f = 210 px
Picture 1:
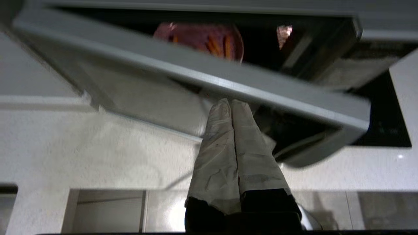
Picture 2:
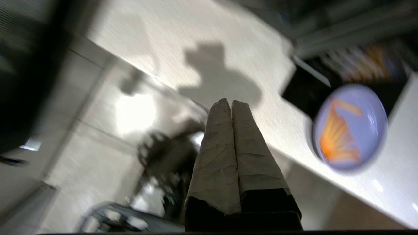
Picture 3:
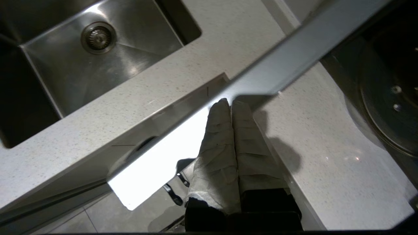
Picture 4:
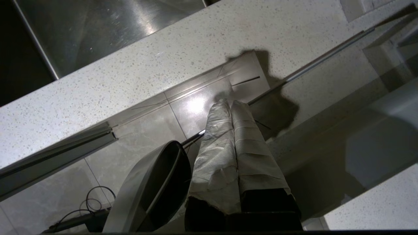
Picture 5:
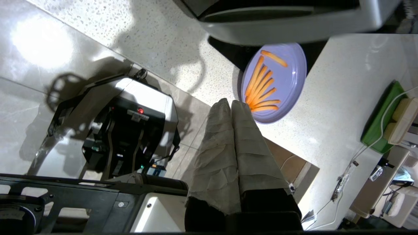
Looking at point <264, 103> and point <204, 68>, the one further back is point <264, 103>.
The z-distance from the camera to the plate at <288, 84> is 51.0 centimetres.
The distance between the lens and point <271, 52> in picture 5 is 45.0 centimetres.
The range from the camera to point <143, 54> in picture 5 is 34.1 centimetres.
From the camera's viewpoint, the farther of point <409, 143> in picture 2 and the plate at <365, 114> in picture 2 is point <409, 143> in picture 2.
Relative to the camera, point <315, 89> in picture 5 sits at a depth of 61.5 centimetres.
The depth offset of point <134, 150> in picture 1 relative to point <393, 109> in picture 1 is -7.0 centimetres.
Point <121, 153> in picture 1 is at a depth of 43.6 centimetres.
